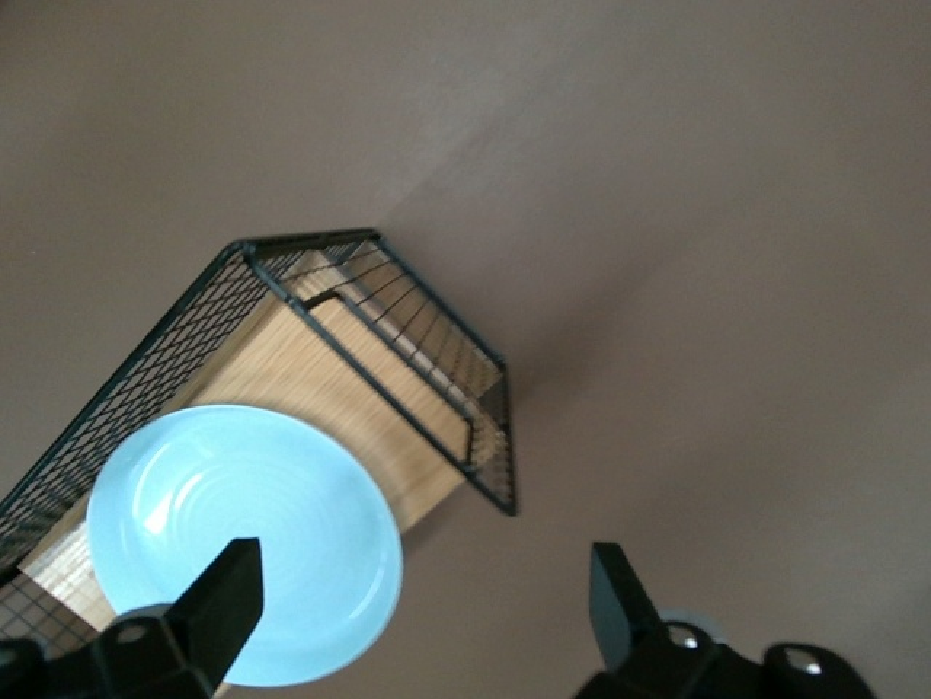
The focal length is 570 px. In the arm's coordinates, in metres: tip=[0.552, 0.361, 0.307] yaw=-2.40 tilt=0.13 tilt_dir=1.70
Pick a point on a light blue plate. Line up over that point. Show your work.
Light blue plate: at (298, 510)
Spot straight below the gripper: (454, 455)
Offset right in the image ≈ -0.096 m
Offset up in the image ≈ -0.063 m
Image right, in the arm's axes = (cos(yaw), sin(yaw)) = (cos(-2.40), sin(-2.40)) = (-0.737, -0.675)
Image up, in the arm's axes = (-sin(yaw), cos(yaw)) = (0.675, -0.737)
Move = offset right × image right + offset up × image up = -0.096 × (-0.737, -0.675) + (-0.063) × (0.675, -0.737) = (0.028, 0.111) m
Target = tip + move = (0.552, 0.361) + (0.028, 0.111) = (0.580, 0.472) m
Length of the move = √(0.028² + 0.111²) = 0.114 m
Already lined up (within 0.02 m)? 0.114 ≥ 0.02, so no
